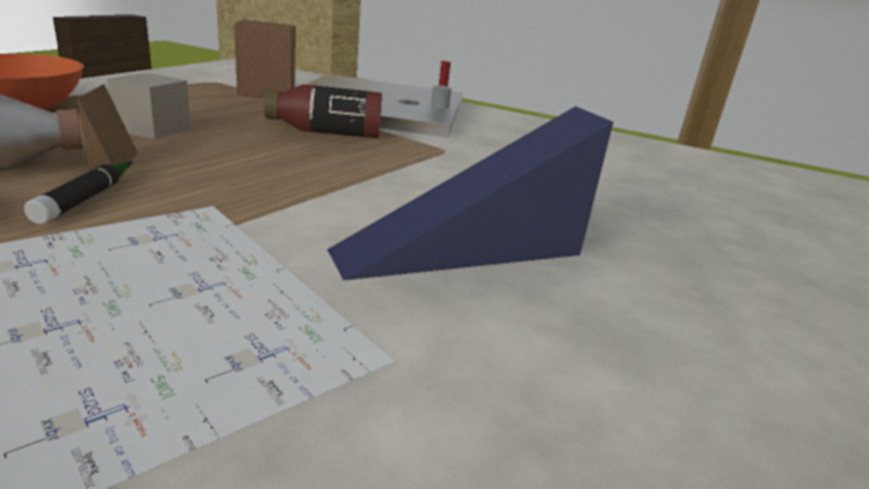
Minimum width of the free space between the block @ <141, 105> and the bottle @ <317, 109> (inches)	2.7in
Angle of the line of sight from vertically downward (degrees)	64 deg
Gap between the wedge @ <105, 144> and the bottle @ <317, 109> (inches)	5.3in
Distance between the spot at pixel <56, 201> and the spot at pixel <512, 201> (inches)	11.2in
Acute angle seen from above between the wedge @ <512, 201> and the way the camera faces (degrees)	64 deg
